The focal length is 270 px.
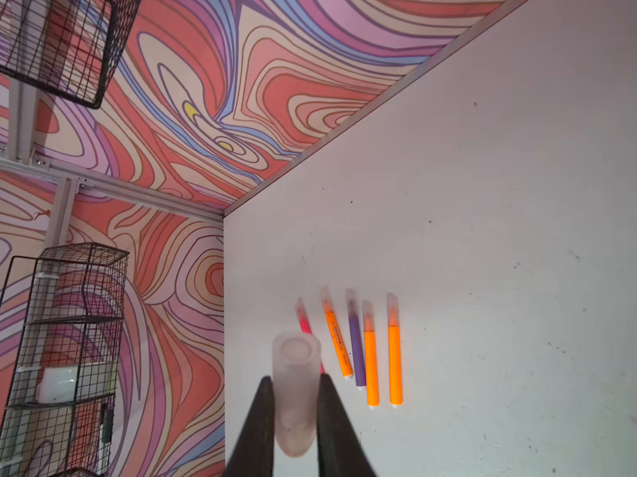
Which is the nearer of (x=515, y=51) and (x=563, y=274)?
(x=563, y=274)

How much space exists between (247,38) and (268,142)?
0.21m

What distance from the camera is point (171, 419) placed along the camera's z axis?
59.0 cm

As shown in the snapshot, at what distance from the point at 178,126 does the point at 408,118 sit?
0.43 m

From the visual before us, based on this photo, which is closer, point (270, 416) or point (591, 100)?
point (270, 416)

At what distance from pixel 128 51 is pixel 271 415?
1.697 ft

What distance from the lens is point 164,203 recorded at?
69.6 centimetres

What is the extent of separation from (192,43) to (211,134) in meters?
0.18

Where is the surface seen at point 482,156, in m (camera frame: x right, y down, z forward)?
(0.208, -0.099, 0.368)

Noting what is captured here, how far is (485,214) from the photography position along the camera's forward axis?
35.4 centimetres

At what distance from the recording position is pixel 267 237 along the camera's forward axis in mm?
632

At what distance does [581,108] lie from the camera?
31.6 cm

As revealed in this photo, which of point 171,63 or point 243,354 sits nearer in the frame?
point 171,63

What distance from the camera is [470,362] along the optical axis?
13.25 inches

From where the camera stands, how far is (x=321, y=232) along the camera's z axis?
1.712 ft

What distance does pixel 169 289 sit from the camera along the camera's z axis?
26.09 inches

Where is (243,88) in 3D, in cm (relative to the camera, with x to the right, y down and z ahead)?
(-13.6, -25.0, 46.3)
